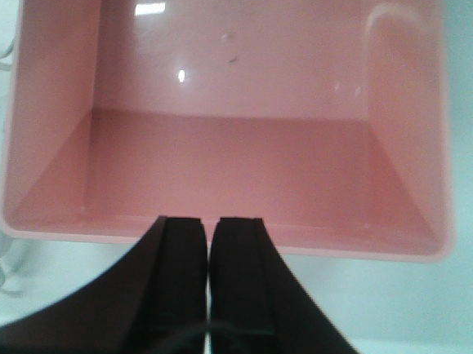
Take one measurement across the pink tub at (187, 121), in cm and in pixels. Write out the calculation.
Actual size ≈ 24.8 cm
Edges: (7, 121), (445, 121)
Size in pixels = 445 - 7 = 438 px
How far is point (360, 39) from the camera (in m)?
0.32
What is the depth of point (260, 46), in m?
0.33
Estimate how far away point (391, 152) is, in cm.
29.3
